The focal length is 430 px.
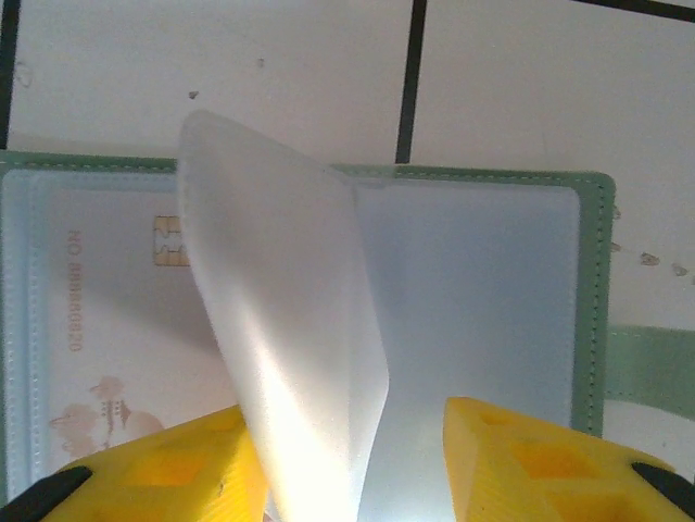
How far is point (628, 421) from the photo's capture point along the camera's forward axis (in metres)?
0.123

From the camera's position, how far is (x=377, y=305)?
10.6 centimetres

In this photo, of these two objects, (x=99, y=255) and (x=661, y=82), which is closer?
(x=99, y=255)

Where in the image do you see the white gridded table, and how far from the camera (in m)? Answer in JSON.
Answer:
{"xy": [218, 65], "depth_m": 0.109}

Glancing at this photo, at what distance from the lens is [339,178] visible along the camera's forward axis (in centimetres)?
10.8

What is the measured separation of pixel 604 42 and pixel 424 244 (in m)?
0.079

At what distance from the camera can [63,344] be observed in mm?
97

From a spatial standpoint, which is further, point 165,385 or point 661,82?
point 661,82

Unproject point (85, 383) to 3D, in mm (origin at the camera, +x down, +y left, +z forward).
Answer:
(27, 60, 97)

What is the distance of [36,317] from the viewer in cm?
9.6

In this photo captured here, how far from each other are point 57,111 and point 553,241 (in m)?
0.133

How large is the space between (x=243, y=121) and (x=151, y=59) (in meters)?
0.027

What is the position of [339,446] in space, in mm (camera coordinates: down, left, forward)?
(38, 2, 91)

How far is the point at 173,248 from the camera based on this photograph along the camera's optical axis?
10.1cm

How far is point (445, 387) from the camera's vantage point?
0.107 m

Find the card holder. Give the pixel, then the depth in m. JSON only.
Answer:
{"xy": [478, 273], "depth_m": 0.111}

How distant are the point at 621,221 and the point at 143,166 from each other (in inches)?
5.13

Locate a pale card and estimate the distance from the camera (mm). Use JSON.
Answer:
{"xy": [99, 327], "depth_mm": 97}

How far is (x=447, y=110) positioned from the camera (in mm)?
115
